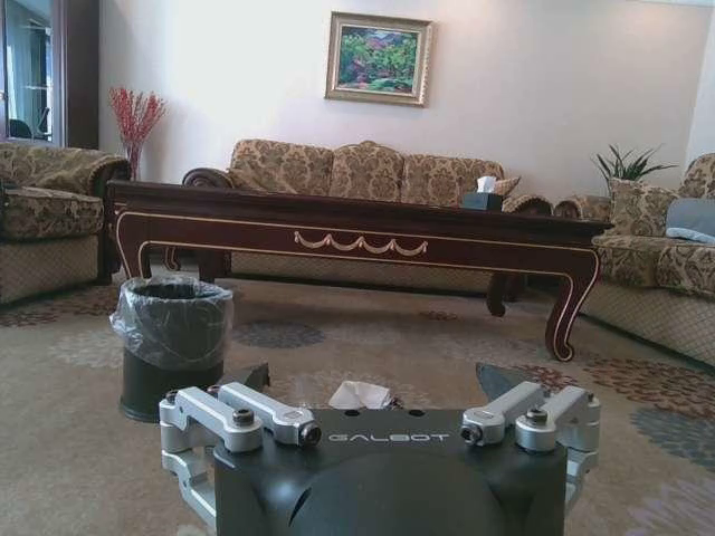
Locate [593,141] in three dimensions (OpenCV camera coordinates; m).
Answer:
(1.924, -1.030, 3.450)

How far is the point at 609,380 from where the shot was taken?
1376 millimetres

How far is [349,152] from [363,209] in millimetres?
1922

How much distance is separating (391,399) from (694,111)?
3.853 metres

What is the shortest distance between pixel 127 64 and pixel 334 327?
2.962 metres

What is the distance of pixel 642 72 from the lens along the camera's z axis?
133.67 inches

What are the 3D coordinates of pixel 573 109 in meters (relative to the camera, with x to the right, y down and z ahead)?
(1.750, -1.269, 3.424)

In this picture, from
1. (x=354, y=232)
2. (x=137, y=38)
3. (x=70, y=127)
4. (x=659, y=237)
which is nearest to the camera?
(x=354, y=232)

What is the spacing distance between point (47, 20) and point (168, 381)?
3.818 meters

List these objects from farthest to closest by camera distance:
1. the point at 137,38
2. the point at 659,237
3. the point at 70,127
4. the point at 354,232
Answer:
1. the point at 137,38
2. the point at 70,127
3. the point at 659,237
4. the point at 354,232

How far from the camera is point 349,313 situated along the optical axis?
2025 millimetres

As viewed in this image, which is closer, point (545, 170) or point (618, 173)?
point (618, 173)

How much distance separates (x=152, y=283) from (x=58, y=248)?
1.061 metres

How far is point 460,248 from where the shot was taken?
1.478m

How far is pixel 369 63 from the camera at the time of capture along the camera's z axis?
337.6 centimetres

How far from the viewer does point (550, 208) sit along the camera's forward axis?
8.455ft

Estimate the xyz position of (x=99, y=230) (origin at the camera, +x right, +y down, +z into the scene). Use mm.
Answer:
(-1171, -185, 2017)

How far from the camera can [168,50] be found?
336.0 cm

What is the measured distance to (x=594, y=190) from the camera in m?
3.458

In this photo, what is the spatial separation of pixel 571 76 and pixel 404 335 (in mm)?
2876

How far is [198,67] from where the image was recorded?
3378 mm

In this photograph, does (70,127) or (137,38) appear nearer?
(70,127)

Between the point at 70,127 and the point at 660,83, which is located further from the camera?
the point at 660,83
